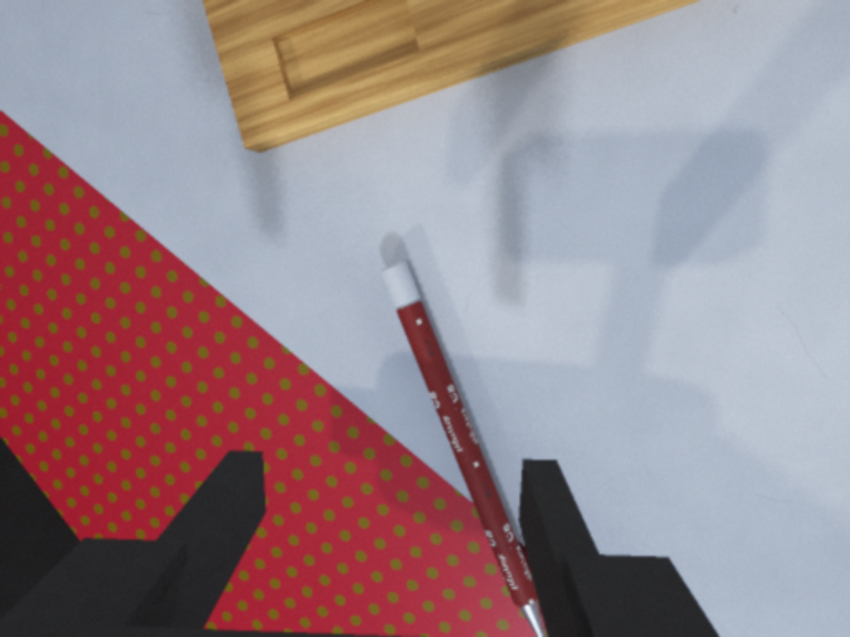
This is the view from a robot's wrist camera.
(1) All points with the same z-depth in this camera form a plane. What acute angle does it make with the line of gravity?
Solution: 74°
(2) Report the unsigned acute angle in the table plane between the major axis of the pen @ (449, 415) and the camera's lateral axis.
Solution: 68°
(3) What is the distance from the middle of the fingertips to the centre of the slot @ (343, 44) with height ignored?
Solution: 12.8 centimeters
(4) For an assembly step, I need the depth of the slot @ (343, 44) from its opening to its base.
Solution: 0.4 centimeters
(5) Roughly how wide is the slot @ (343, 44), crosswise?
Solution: 2.0 centimeters
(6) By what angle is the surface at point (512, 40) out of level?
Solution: 0°
